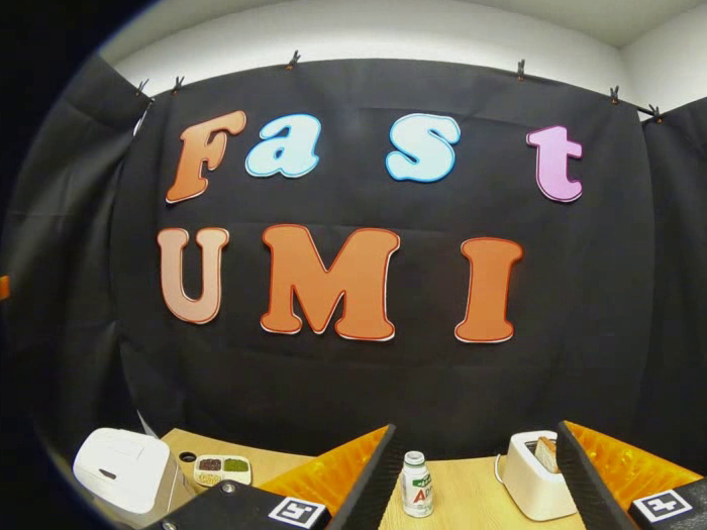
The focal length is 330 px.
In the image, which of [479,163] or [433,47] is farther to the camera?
[433,47]

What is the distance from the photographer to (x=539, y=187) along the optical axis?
76.0cm

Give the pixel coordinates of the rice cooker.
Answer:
[121,469]

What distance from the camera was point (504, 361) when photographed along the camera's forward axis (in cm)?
74.9

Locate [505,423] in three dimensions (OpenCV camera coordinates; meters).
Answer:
(0.391, 0.512, 0.735)

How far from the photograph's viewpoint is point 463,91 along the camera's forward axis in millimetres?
817

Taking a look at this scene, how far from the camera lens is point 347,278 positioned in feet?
2.72

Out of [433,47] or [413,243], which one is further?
[433,47]

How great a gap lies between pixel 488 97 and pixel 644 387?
1155mm

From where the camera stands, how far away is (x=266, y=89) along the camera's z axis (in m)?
0.93

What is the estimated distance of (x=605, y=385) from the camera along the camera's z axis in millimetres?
678

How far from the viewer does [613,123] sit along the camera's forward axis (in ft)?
2.41

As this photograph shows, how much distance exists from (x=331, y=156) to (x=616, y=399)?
119.1 cm

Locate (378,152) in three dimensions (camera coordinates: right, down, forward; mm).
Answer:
(47, -343, 840)

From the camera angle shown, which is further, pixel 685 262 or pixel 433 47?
pixel 433 47

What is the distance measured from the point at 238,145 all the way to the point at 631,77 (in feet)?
5.94

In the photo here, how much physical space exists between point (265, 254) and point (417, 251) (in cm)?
41.6

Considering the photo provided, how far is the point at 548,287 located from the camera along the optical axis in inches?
29.07
